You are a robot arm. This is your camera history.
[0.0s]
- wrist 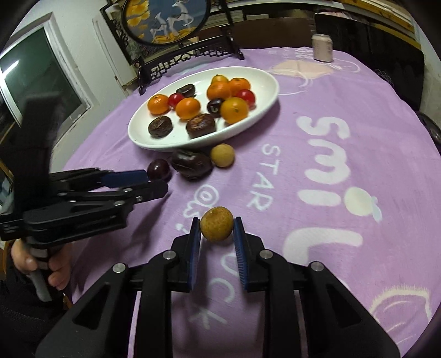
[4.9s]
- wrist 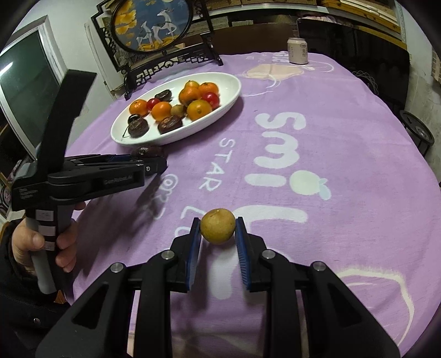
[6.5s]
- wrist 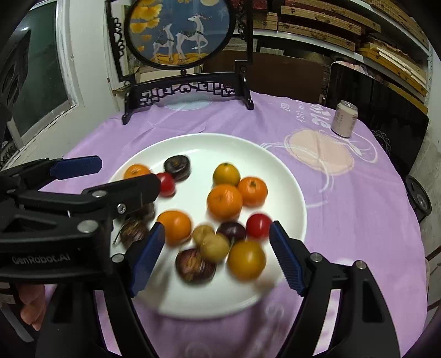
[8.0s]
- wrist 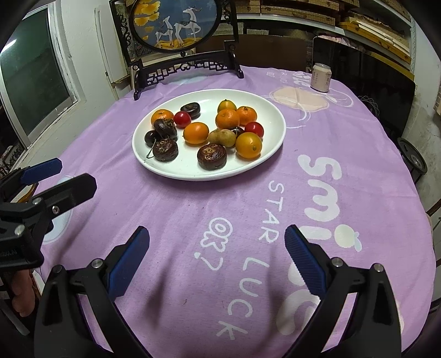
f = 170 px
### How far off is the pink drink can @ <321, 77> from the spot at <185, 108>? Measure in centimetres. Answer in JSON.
{"answer_cm": 42.3}

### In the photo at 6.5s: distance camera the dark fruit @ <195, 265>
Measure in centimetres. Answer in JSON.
{"answer_cm": 13.8}

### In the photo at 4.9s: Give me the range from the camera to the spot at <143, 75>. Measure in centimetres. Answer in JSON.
{"answer_cm": 53.3}

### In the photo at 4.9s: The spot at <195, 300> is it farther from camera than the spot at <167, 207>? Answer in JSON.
{"answer": false}

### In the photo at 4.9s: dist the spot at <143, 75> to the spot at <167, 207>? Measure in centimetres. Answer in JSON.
{"answer_cm": 62.7}

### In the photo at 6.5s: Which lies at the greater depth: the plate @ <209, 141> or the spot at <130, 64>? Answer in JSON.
{"answer": "spot at <130, 64>"}

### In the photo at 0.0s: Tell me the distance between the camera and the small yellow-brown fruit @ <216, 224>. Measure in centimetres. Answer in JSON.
{"answer_cm": 10.8}

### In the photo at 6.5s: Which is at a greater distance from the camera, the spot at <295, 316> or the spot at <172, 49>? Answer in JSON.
{"answer": "spot at <172, 49>"}

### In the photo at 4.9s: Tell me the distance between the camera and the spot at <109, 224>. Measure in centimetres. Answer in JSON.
{"answer_cm": 16.8}

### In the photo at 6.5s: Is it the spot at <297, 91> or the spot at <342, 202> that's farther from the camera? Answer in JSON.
{"answer": "spot at <297, 91>"}

